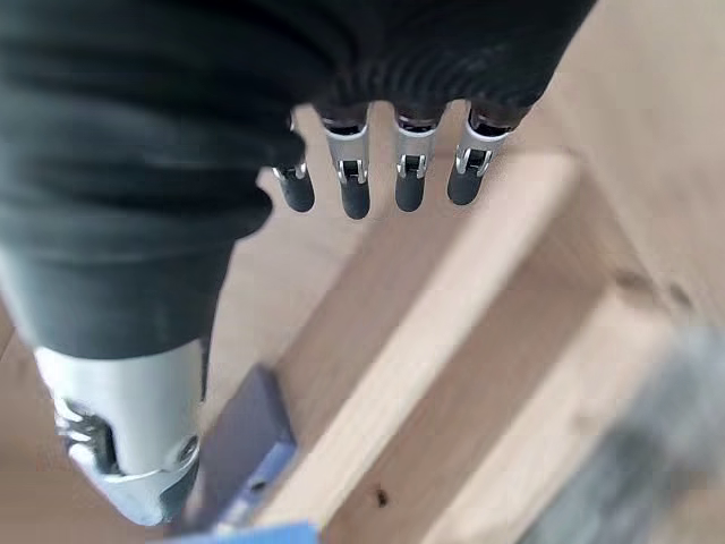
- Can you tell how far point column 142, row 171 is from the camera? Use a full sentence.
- The distance from the camera to point column 142, row 171 is 4.7 cm.
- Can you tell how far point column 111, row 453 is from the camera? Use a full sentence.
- The distance from the camera to point column 111, row 453 is 7.2 cm.
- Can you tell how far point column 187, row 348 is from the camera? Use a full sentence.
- The distance from the camera to point column 187, row 348 is 7.0 cm.
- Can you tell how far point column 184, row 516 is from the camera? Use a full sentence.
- The distance from the camera to point column 184, row 516 is 56.1 cm.
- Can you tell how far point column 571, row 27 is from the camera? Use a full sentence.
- The distance from the camera to point column 571, row 27 is 6.0 cm.
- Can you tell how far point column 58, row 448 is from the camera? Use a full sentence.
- The distance from the camera to point column 58, row 448 is 56.9 cm.
